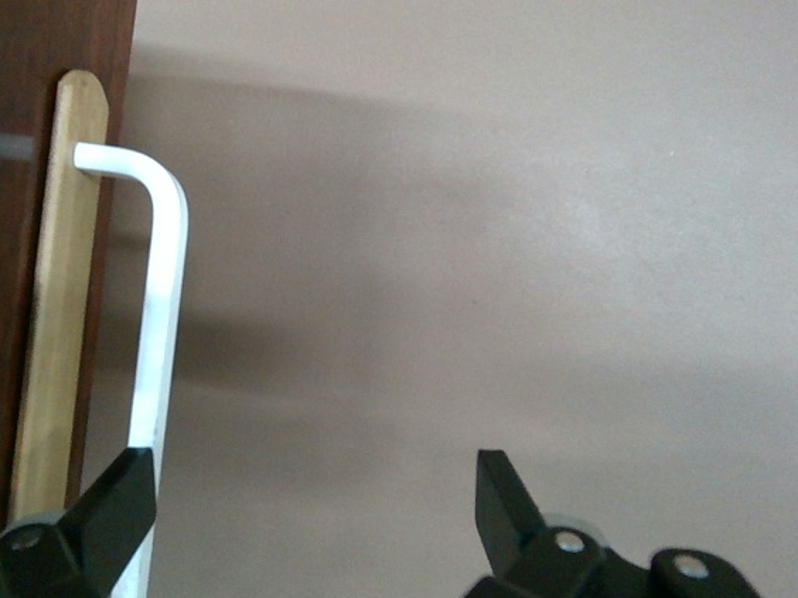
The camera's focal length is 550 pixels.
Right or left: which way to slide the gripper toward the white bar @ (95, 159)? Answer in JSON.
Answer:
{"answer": "left"}
